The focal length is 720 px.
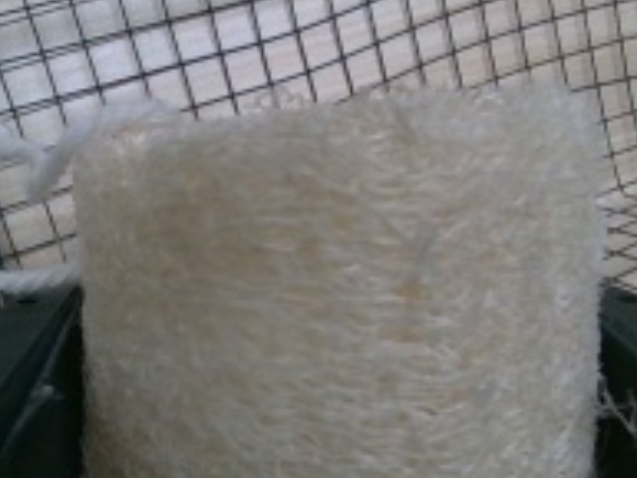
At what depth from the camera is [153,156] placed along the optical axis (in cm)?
6.7

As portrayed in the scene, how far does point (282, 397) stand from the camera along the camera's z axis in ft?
0.216

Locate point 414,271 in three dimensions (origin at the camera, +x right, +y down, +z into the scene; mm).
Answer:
(8, 3, 65)

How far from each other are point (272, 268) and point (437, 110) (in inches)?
0.79

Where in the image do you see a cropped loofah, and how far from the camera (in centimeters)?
[341,380], 6.6 centimeters

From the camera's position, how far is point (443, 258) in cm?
6.6

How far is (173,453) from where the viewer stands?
69 mm

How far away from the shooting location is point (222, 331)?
0.067m

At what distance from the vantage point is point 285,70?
0.748 ft

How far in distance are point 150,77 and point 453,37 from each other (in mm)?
102

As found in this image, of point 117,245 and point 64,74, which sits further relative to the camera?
point 64,74

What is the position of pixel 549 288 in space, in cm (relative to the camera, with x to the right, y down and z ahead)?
(2.3, 0.5, 7.3)

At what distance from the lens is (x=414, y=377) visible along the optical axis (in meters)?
0.067

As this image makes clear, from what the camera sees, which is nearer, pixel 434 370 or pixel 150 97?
pixel 434 370

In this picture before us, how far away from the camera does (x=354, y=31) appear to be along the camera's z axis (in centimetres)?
23.5

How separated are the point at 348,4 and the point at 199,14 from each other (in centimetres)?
4.8

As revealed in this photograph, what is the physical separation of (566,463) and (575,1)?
0.222 metres

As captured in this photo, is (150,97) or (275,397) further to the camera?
(150,97)
